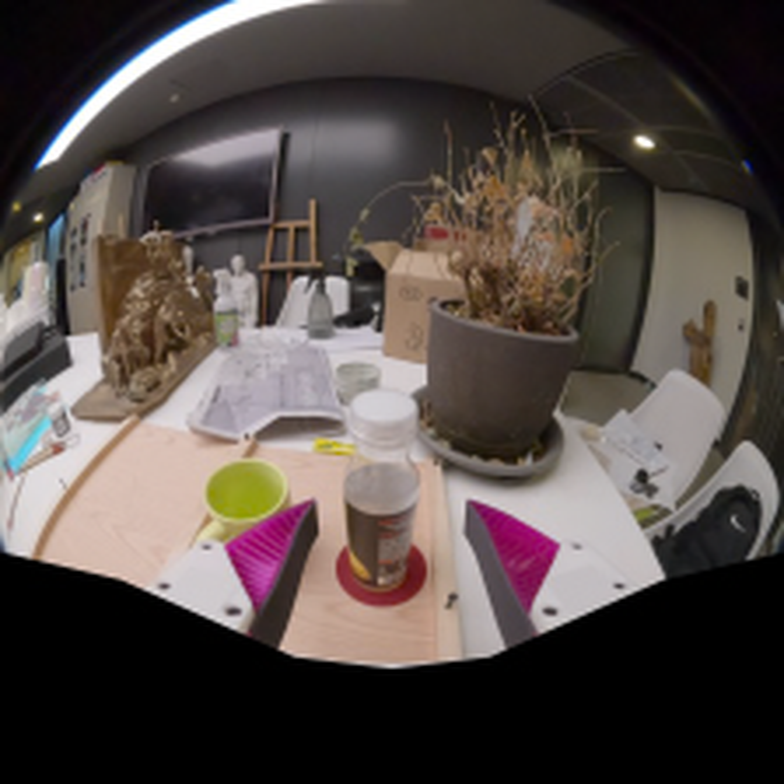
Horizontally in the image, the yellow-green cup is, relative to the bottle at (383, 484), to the left.
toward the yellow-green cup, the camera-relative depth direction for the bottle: farther
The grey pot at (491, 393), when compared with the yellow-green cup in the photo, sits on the right.
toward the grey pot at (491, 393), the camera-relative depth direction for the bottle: farther
